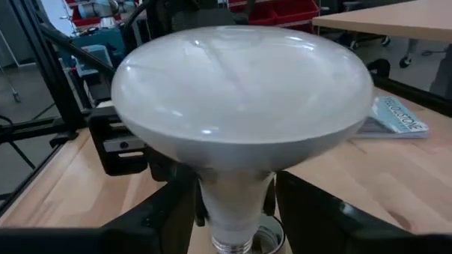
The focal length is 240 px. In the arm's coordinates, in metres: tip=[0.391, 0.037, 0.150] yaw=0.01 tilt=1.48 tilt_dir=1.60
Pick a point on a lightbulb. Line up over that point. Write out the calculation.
Lightbulb: at (241, 101)
Spot straight below the gripper: (236, 176)
Gap right in the picture: about 0.006 m
Gap up in the picture: about -0.021 m (as if seen from straight overhead; perspective puts the point's pixel above the landing spot)
Picture right, in the arm's axes = (cos(yaw), sin(yaw)) = (cos(0.01), sin(0.01)) = (1.000, 0.010)
Picture up, in the arm's axes = (-sin(yaw), cos(yaw)) = (-0.010, 1.000)
Move = gap right * picture right + gap up * picture up = 0.006 * (1.000, 0.010) + (-0.021) * (-0.010, 1.000) = (0.006, -0.021) m
New position = tip + move = (0.391, 0.037) + (0.006, -0.021) = (0.397, 0.016) m
Distance to move = sqrt(0.006^2 + (-0.021)^2) = 0.022 m
Already lined up (within 0.02 m)? 0.022 >= 0.02, so no
